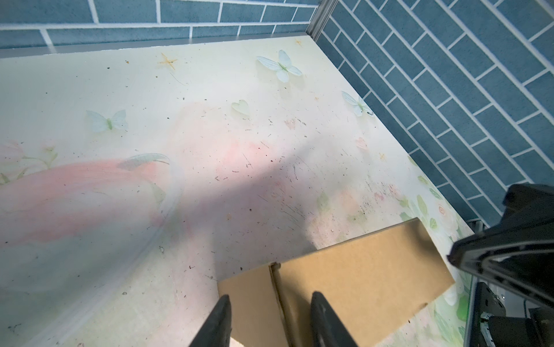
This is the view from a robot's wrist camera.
**does the camera sit more than 120 millimetres from the tabletop @ (254, 193)
Yes or no?**
yes

**Give me the direct distance from the tabletop @ (254, 193) to the point at (374, 25).**
approx. 566 millimetres

**how far away is the point at (178, 176) from the camera in this shot**
approx. 250 millimetres

**Pick the nearer of the point at (424, 252) and the point at (89, 18).**
the point at (424, 252)

**What distance is the point at (215, 198) from the camera at?**
approx. 258 millimetres

